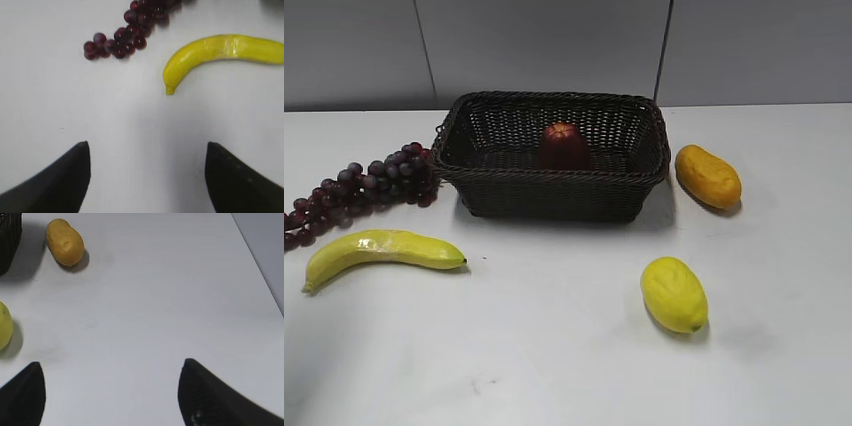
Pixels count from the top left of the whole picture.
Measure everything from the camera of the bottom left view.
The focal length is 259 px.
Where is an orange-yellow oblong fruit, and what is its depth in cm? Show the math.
Pixel: (65, 241)
Edges: (49, 249), (79, 234)
Size in the image = √((79 − 49)² + (249 − 234)²) = 34 px
Actual size ≈ 6.6 cm
Depth = focal length × actual size / size in the image = 259 × 6.6 / 34 = 50.3 cm
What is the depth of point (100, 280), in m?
0.495
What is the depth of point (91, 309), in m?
0.452
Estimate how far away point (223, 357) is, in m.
0.381
